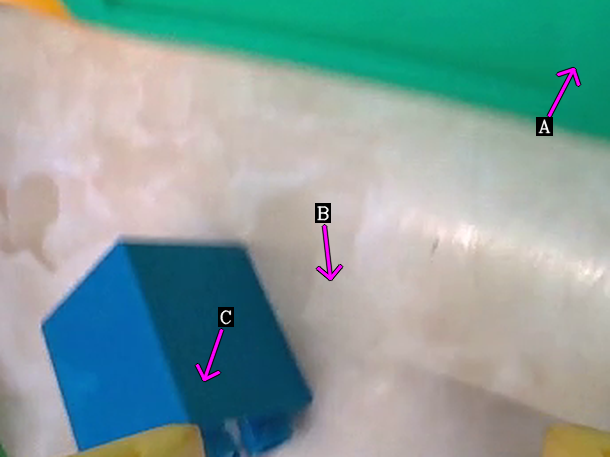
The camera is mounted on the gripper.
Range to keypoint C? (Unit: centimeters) 12.6
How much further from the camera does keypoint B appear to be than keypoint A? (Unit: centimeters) 6.7
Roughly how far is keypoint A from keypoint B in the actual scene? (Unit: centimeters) 7.6
